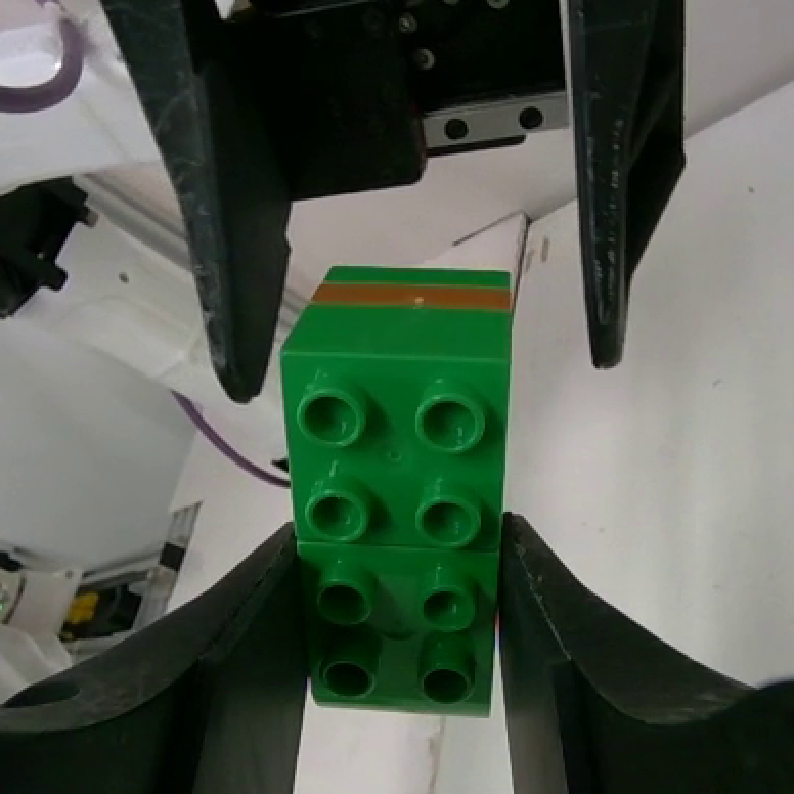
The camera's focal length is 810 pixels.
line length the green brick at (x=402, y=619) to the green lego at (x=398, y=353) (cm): 4.3
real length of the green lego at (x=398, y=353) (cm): 7.3
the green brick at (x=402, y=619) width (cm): 2.9
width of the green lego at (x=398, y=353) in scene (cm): 3.0
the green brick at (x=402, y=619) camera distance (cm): 12.7
